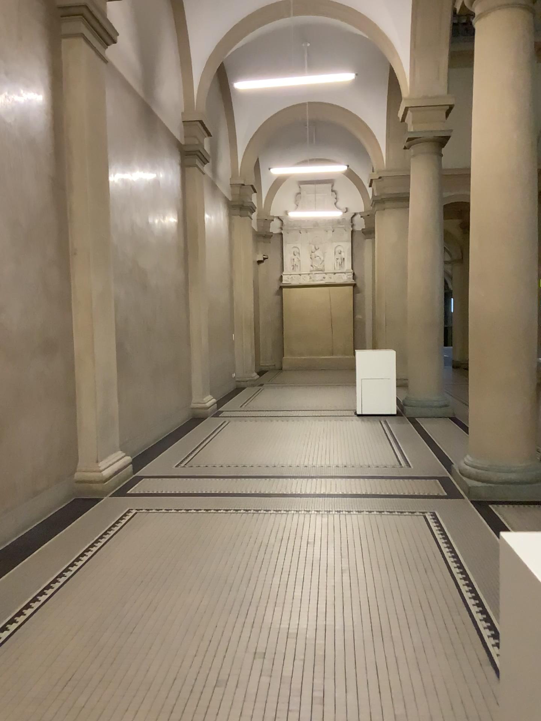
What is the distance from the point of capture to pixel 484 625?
2701mm

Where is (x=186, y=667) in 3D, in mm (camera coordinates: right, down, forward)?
(-367, 1326, 2568)

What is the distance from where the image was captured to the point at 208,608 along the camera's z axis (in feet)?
10.1

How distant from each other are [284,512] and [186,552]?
993 millimetres

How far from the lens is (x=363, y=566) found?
3564 mm

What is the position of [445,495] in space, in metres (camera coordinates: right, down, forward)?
(1.37, 1.08, 4.72)

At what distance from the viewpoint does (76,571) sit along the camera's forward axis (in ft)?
11.8

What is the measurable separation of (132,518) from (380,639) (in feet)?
7.67

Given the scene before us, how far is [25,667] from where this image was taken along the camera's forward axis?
8.55 ft

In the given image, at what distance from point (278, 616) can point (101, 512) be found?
2150mm

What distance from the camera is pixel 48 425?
190 inches

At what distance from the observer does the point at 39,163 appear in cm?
455

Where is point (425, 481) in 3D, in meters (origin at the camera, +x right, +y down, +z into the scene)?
(1.28, 1.02, 4.98)

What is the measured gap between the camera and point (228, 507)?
187 inches

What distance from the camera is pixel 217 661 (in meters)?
2.60

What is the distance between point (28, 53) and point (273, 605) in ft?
13.5
